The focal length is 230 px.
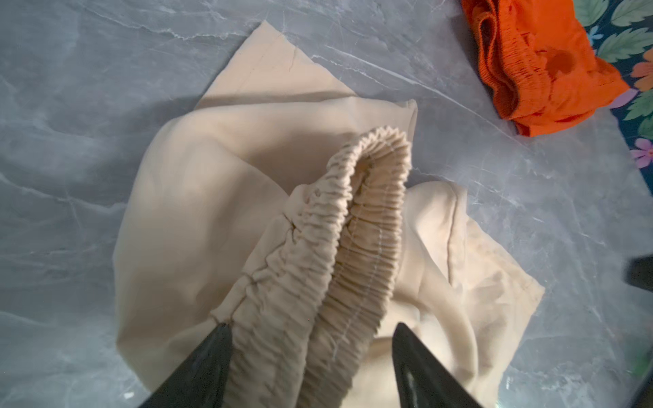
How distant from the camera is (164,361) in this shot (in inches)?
4.09

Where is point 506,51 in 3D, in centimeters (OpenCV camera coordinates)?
(26.5, -19.8, 31.1)

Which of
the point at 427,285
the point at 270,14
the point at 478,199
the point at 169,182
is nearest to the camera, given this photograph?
the point at 169,182

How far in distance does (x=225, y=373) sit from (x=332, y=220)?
6.8 cm

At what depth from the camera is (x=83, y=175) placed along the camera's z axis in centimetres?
17.1

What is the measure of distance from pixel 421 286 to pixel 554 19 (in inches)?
20.51

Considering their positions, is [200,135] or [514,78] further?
[514,78]

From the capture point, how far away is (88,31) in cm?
19.0

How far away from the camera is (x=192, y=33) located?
21.7 cm

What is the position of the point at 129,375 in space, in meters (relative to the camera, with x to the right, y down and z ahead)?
(-0.128, 0.111, 0.159)

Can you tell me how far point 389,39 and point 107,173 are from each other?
1.094ft

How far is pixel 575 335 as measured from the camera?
297 mm

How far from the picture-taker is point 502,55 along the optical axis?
1.026 feet

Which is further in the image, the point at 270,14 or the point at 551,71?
the point at 551,71

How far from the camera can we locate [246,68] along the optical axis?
22.6 centimetres

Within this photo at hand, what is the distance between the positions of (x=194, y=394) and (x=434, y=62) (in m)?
0.392

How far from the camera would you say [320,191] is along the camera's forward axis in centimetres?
10.0
